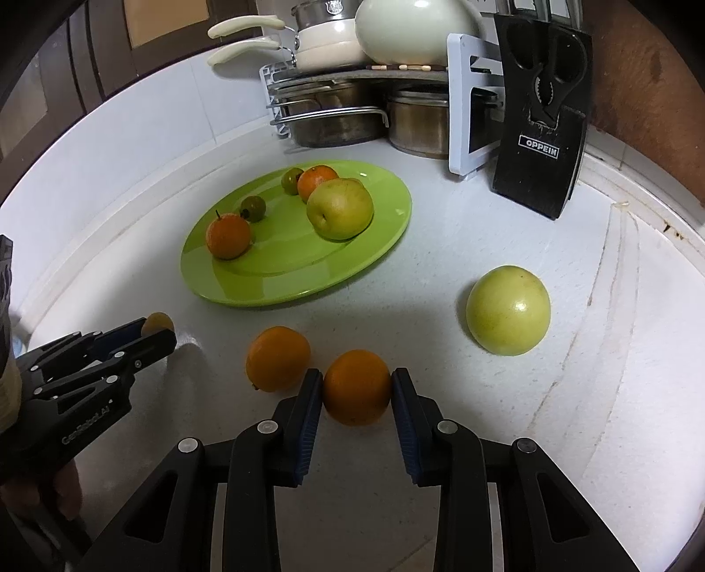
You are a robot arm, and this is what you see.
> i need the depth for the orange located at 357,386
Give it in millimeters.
Around 107 mm.
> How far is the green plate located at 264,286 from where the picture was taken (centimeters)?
Around 18.0 cm.
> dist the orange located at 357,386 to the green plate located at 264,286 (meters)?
Around 0.107 m.
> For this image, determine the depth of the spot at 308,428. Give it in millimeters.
Around 82 mm.
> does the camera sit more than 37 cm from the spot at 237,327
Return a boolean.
False
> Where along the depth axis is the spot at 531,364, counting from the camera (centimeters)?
Around 13.4 cm.
